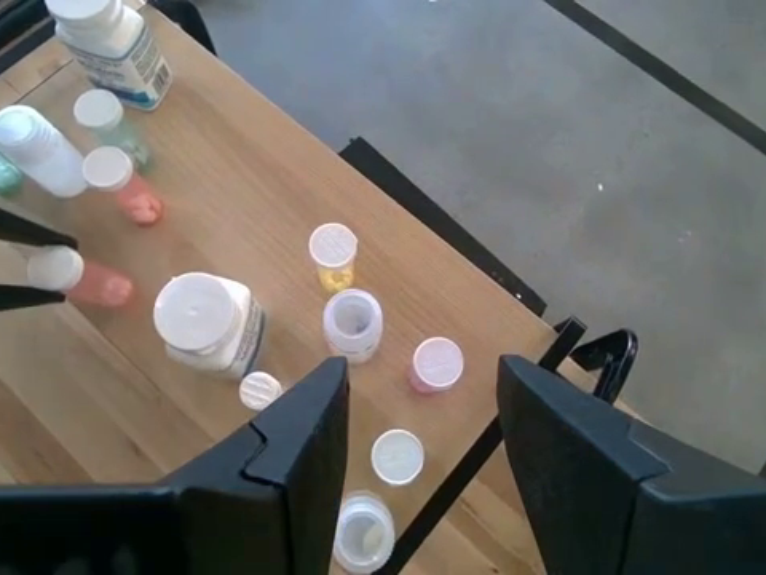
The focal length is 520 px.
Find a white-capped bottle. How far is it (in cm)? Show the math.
Position in the image: (26, 138)
Opposite edges: (23, 172), (58, 130)
Size in the image = √((58 - 23)² + (172 - 130)²) = 55 px
Real size ≈ 3.4 cm
Distance = focal length × real size / size in the image = 520 × 3.4 / 55 = 32.1 cm
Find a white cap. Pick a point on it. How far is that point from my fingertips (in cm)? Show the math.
Where the fingertips would meet: at (433, 376), depth ≈ 10.9 cm
White cap: at (398, 452), depth ≈ 27.9 cm
Ahead = object depth - fingertip depth = 27.9 - 10.9 = 17.0 cm
Right of the fingertips ≈ -0.2 cm
Down from the fingertips ≈ 7.0 cm
Distance = √(ahead² + right² + down²) = √(17.0² + (-0.2)² + 7.0²) = 18.4 cm
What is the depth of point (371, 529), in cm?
25.2
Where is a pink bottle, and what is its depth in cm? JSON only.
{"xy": [107, 168], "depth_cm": 29.7}
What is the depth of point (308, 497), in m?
0.068
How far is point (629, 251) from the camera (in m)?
1.469
